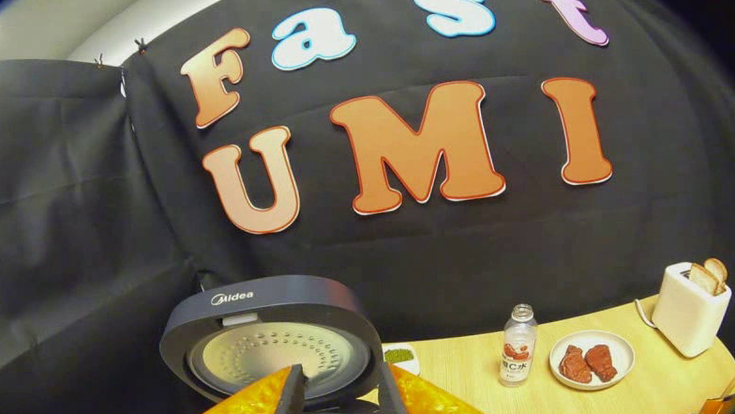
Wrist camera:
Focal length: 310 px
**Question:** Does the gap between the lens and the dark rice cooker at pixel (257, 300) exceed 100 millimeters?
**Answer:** Yes.

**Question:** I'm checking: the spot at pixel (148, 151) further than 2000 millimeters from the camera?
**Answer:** No.

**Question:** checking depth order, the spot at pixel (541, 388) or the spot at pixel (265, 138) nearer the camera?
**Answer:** The spot at pixel (541, 388).

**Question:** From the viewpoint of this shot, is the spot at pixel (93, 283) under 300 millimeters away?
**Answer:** No.

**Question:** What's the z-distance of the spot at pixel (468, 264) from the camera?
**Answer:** 712 millimeters.

